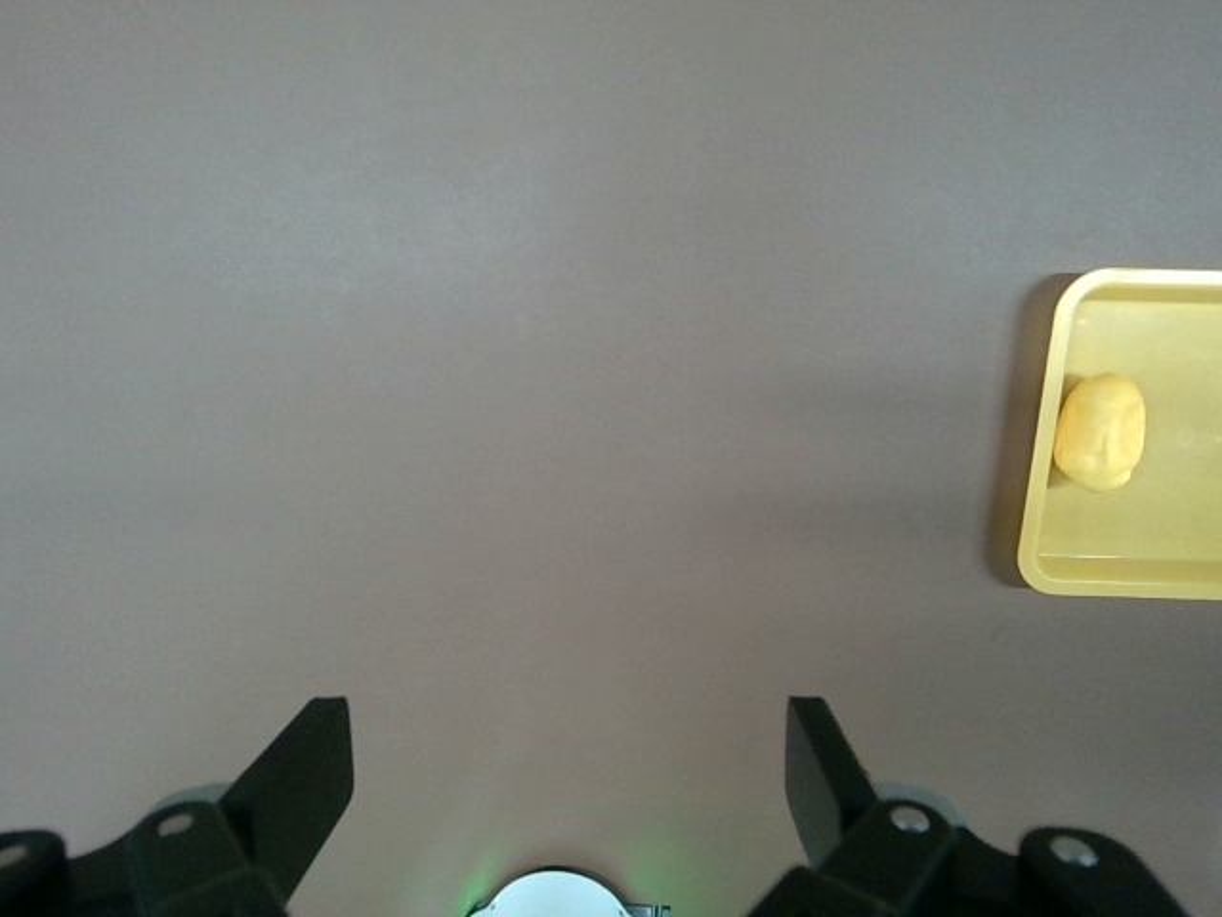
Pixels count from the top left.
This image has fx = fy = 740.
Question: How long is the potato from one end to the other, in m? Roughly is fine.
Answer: About 0.09 m.

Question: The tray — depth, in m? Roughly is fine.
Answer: About 0.62 m.

